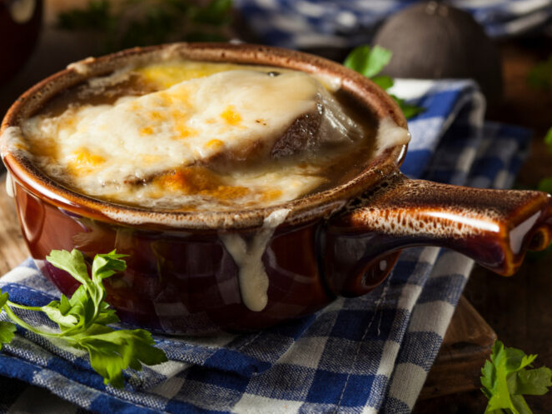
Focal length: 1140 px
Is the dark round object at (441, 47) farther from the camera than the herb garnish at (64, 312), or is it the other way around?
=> dark round object
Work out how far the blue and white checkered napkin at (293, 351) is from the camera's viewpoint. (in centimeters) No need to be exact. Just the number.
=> 38
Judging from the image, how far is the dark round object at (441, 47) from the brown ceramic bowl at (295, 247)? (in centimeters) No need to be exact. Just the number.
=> 24
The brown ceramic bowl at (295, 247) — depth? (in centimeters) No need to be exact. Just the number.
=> 35
